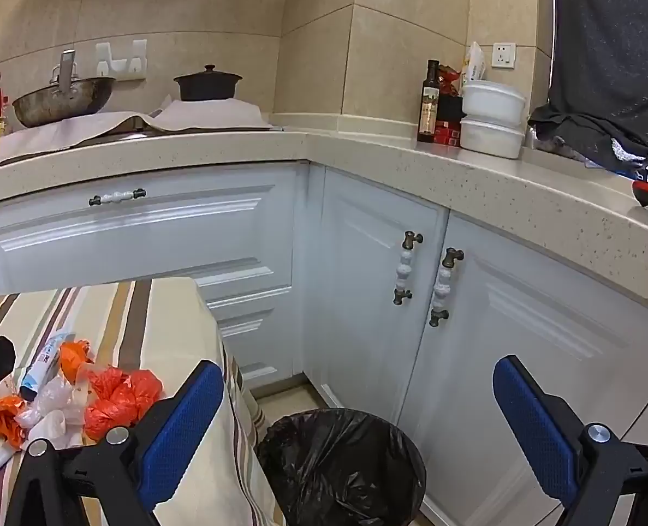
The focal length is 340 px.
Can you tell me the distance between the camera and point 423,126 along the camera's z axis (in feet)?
2.659

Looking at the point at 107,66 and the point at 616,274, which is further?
the point at 107,66

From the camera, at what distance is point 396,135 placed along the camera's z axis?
87.9 centimetres

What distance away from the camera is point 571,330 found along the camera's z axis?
284 millimetres

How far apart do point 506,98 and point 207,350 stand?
82.9 centimetres

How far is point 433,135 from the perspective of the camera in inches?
32.22

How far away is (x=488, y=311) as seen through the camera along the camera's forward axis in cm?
38.7

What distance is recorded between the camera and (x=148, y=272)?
0.643 meters

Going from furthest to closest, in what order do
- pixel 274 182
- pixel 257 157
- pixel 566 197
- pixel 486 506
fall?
pixel 274 182
pixel 257 157
pixel 486 506
pixel 566 197

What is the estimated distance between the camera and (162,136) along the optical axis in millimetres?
544

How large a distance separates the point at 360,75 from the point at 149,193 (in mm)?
582

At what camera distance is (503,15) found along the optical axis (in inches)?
28.14

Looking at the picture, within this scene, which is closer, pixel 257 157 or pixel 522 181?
pixel 522 181

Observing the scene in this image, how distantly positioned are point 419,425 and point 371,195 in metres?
0.423

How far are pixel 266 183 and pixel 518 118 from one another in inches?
25.39

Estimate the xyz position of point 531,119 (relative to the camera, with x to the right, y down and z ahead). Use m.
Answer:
(0.540, -0.388, 0.704)

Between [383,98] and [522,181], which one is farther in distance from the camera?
[383,98]

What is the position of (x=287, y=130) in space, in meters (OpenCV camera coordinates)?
(-0.088, -0.307, 0.736)

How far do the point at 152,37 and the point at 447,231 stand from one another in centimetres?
113.0

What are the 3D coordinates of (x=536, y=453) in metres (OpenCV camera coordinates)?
(0.058, 0.053, 0.068)

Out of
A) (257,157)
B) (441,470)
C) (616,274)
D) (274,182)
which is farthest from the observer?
(274,182)

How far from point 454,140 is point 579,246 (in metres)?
0.700

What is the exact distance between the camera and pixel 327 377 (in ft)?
2.782
